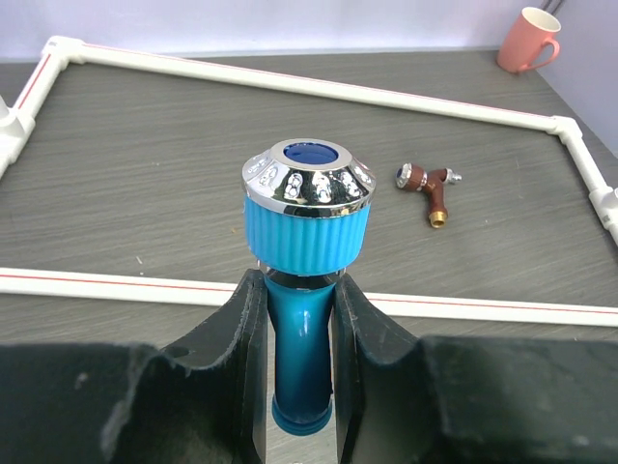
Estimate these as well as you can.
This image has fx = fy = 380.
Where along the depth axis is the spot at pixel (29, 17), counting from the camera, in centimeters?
It's roughly 54.7 cm from the lens.
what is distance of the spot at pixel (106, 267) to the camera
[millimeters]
418 mm from the camera.
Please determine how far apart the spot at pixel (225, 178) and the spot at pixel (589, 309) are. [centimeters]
Estimated: 50.7 cm.
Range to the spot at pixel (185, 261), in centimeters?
Close to 44.0 cm.
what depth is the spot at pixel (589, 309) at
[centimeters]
About 48.5 cm.
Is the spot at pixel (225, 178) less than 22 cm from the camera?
no
